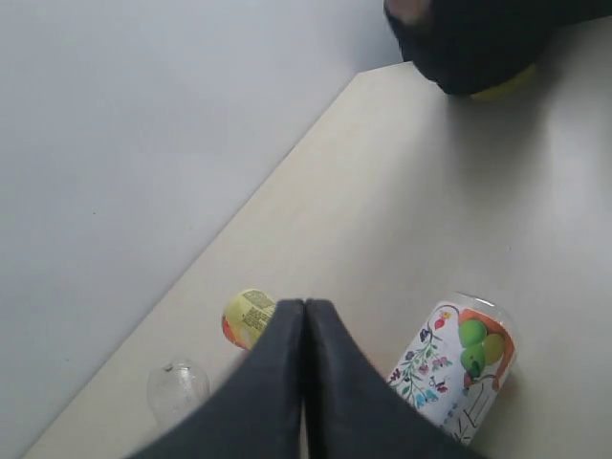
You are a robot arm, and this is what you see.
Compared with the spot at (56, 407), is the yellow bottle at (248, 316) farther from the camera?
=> No.
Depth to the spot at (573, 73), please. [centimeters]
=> About 64.4 centimeters from the camera.
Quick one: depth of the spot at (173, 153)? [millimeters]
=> Roughly 723 millimeters.
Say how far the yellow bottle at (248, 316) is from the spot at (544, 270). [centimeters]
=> It's about 28.8 centimeters.
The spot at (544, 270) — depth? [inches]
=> Around 16.9 inches.
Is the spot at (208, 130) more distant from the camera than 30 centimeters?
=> Yes.
